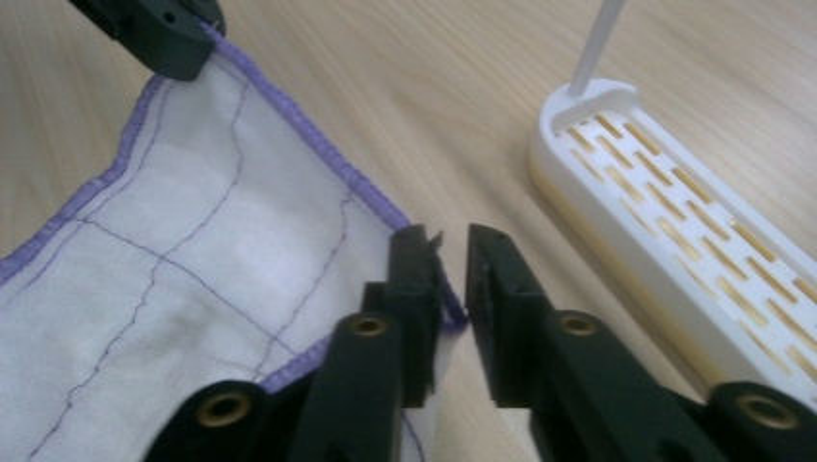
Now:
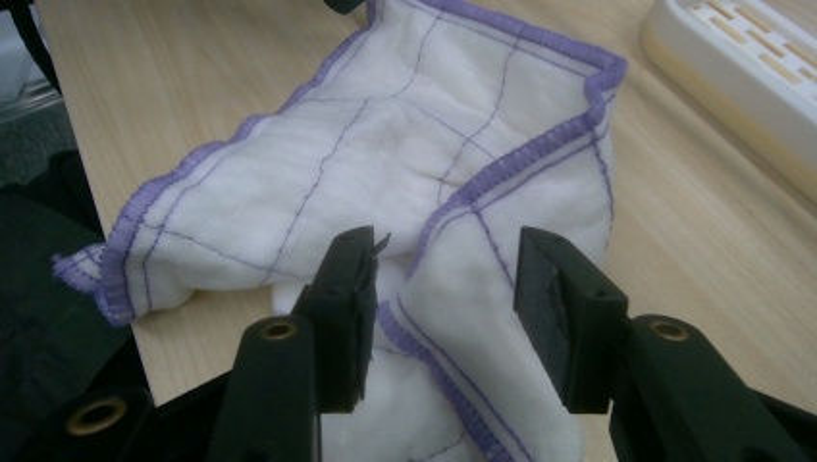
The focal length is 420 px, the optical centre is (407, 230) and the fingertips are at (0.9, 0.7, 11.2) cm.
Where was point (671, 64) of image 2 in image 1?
[552, 194]
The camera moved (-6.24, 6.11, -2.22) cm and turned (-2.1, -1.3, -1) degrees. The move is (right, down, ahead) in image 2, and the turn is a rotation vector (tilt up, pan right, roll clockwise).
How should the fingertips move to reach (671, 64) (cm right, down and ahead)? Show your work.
Same point in image 1: (552, 194)
Lens distortion: small
Without the rotation = (552, 194) rotated by (2.1, 1.3, 1) degrees = (564, 181)
Parallax in y = 181 - 64 = 117 px
Pixels from centre = 181 - 230 = -49 px
Depth = (focal length * move down - pixels from centre * move ahead) / parallax = (420 * 6.11 - (-49) * (-2.22)) / 117 = (2566.2 - 108.78) / 117 = 2457.42 / 117 = 21.0 cm
Right of the camera = (x - centre x) * depth / focal length = (671 - 407) * 21.0 / 420 = 13.2 cm
Down from the camera = (y - centre y) * depth / focal length = (64 - 230) * 21.0 / 420 = -8.3 cm
From the fingertips = (right, down, depth) - fingertips = (13.2, -8.3, 21.0) - (0.9, 0.7, 11.2) = (12.3, -9.0, 9.8) cm
Between the fingers? no
